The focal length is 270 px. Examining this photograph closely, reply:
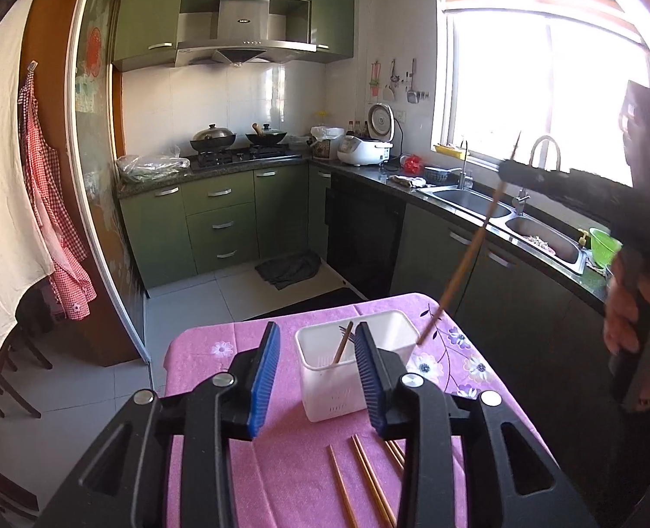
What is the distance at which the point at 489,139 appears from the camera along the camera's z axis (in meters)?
1.272

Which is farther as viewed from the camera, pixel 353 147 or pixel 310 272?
pixel 310 272

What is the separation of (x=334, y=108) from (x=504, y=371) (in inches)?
88.68

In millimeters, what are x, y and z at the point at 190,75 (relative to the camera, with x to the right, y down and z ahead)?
(-988, -1416, 1434)

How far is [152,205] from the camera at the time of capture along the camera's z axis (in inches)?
52.26

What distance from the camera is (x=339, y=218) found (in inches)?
62.97

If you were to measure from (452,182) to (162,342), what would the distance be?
1.894 m

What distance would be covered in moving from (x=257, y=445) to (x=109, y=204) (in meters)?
1.423

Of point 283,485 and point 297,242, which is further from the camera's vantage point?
point 297,242

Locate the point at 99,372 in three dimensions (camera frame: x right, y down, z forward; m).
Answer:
(-1.267, 0.613, 1.008)

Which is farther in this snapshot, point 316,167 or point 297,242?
point 297,242

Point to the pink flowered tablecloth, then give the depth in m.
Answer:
(284, 471), 0.280 m

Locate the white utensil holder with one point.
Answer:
[354,367]

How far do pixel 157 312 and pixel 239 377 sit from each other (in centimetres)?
179.5

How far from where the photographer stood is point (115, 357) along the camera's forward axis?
1.055 meters

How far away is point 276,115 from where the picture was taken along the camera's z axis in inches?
77.59

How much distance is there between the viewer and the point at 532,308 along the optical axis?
0.716 meters

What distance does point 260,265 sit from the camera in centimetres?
200.1

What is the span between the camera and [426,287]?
3.847ft
